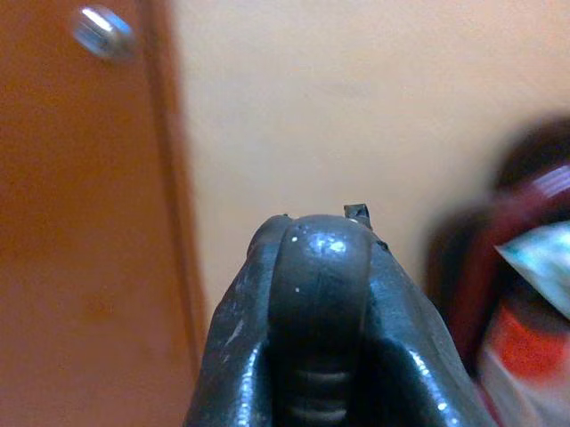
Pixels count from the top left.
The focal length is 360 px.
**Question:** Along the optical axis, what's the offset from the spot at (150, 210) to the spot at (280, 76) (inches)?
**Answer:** about -3.6 inches

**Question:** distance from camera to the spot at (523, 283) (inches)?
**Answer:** about 20.1 inches

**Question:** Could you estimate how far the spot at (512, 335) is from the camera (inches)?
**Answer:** about 20.6 inches

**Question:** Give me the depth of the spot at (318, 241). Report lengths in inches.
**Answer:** about 2.4 inches

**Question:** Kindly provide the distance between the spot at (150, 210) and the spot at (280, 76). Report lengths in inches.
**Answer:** about 12.1 inches

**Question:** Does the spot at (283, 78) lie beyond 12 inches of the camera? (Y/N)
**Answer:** Y

